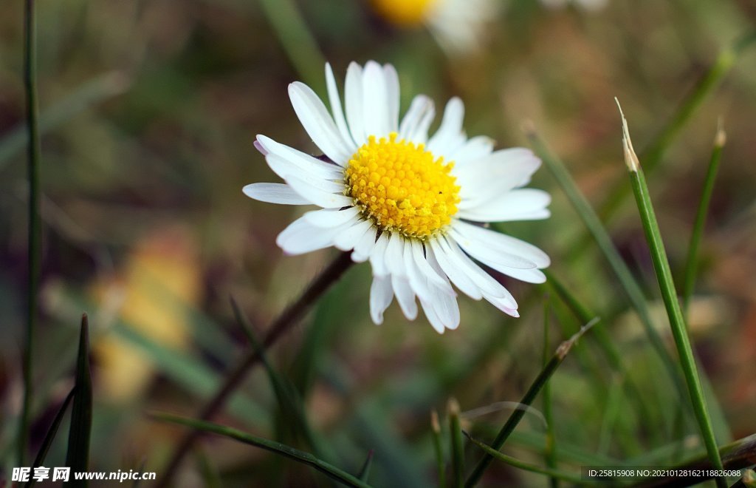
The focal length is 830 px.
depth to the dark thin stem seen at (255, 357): 6 centimeters
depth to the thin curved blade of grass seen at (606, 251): 7 centimeters
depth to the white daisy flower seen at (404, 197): 6 centimeters
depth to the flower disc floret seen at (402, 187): 6 centimeters
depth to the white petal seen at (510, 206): 6 centimeters
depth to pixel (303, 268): 9 centimeters
